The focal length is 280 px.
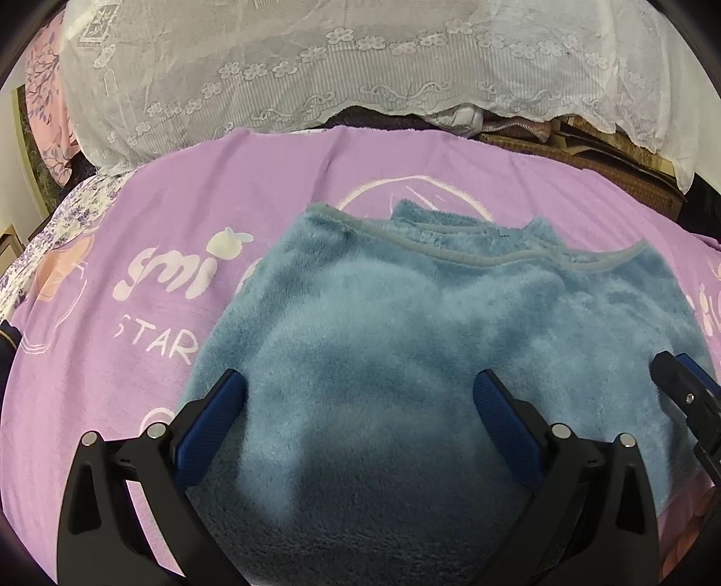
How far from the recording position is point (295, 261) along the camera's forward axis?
0.508 feet

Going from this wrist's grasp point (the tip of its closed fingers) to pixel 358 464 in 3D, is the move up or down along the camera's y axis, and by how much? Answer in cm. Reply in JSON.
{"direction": "down", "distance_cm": 2.4}

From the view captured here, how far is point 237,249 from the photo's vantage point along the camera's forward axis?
20.6 centimetres

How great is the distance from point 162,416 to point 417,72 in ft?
1.897

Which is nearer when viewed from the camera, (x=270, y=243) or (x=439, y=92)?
(x=270, y=243)

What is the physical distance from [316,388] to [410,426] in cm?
3.9

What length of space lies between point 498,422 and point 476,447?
0.047ft

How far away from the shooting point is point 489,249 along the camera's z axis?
0.170m

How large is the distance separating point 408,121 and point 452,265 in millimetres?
433

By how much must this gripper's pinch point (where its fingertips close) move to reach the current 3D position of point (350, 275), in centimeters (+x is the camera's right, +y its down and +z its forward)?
(-0.4, -4.7, 2.5)

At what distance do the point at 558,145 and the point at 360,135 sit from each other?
423 mm

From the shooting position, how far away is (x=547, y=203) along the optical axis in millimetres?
235

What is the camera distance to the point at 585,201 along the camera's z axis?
229 mm

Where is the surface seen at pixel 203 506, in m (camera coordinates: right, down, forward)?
(-0.063, 0.084, 0.074)

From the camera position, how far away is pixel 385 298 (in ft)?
0.463

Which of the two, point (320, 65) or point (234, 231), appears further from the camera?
point (320, 65)

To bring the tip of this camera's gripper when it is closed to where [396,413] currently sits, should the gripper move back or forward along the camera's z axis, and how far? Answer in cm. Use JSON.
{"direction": "back", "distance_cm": 3.2}

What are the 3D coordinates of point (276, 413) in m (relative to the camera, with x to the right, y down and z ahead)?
(-0.033, 0.046, 0.100)

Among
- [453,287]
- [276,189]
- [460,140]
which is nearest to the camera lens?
[453,287]

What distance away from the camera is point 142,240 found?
238mm

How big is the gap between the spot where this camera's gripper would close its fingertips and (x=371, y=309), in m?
0.030

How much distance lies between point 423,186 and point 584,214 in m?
0.188

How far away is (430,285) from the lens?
149mm

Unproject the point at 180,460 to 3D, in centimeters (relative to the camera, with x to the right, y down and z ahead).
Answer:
(-5.1, 4.6, 5.6)

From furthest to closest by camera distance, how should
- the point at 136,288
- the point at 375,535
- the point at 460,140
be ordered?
1. the point at 460,140
2. the point at 136,288
3. the point at 375,535

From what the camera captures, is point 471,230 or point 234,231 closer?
point 471,230

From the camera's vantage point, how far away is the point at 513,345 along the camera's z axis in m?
0.115
